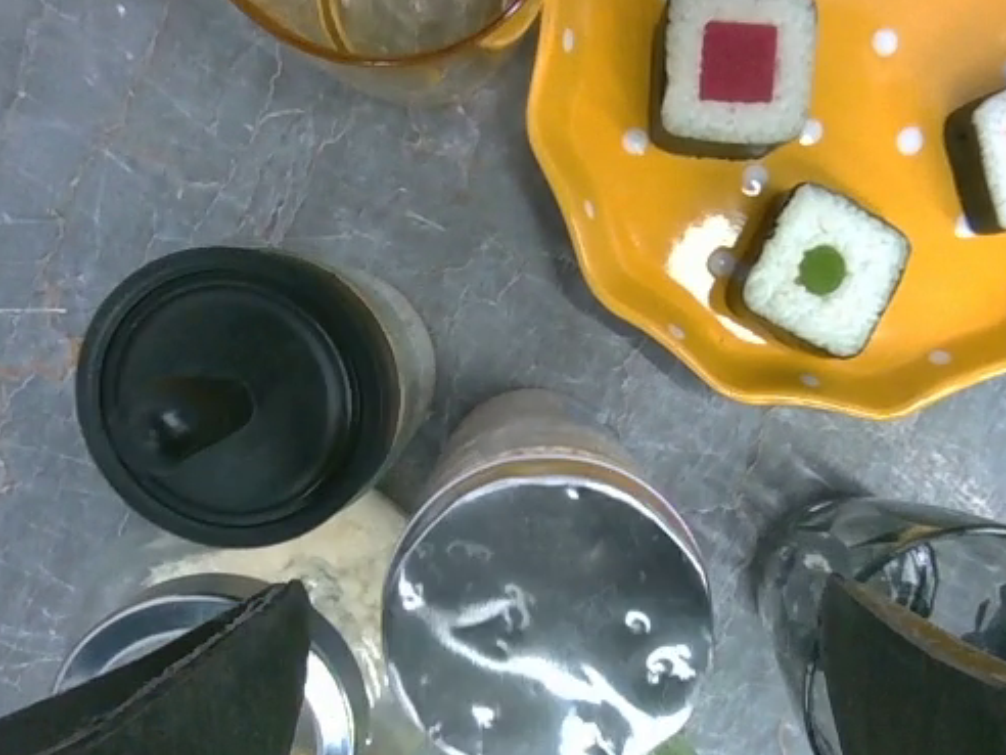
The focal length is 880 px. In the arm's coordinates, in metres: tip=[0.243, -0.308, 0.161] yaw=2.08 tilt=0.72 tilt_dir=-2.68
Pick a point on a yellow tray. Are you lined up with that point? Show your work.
Yellow tray: at (915, 56)
Spot straight below the gripper: (562, 603)
Offset right in the picture ≈ 0.112 m
Offset up in the picture ≈ 0.131 m
Picture right, in the arm's axes = (cos(yaw), sin(yaw)) = (cos(2.08), sin(2.08)) = (-0.487, 0.873)
Picture up, in the arm's axes = (-sin(yaw), cos(yaw)) = (-0.873, -0.487)
Move = offset right * picture right + offset up * picture up = 0.112 * (-0.487, 0.873) + 0.131 * (-0.873, -0.487) = (-0.169, 0.034) m
Goal = tip + move = (0.243, -0.308) + (-0.169, 0.034) = (0.074, -0.274) m
Length of the move = sqrt((-0.169)^2 + 0.034^2) = 0.172 m
Lined up (within 0.02 m)? 0.172 >= 0.02, so no
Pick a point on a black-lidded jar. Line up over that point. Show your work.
Black-lidded jar: at (258, 354)
Spot straight below the gripper: (562, 603)
Offset right in the picture ≈ -0.058 m
Offset up in the picture ≈ 0.042 m
Picture right, in the arm's axes = (cos(yaw), sin(yaw)) = (cos(2.08), sin(2.08)) = (-0.487, 0.873)
Picture up, in the arm's axes = (-sin(yaw), cos(yaw)) = (-0.873, -0.487)
Move = offset right * picture right + offset up * picture up = -0.058 * (-0.487, 0.873) + 0.042 * (-0.873, -0.487) = (-0.008, -0.071) m
Goal = tip + move = (0.243, -0.308) + (-0.008, -0.071) = (0.235, -0.379) m
Length of the move = sqrt((-0.008)^2 + (-0.071)^2) = 0.071 m
Lined up already (within 0.02 m)? 0.071 >= 0.02, so no
